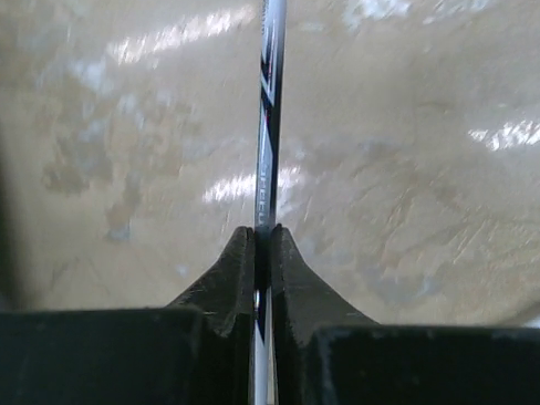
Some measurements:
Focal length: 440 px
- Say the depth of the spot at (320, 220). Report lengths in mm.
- Roughly 240 mm.
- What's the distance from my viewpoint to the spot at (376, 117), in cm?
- I'd say 21.2 cm.
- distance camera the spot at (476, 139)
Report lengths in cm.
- Somewhere near 20.2 cm.
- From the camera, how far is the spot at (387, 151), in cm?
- Maybe 21.6 cm.
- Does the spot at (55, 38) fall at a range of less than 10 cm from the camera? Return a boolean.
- false
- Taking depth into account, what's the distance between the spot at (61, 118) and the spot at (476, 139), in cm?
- Roughly 23.6 cm.
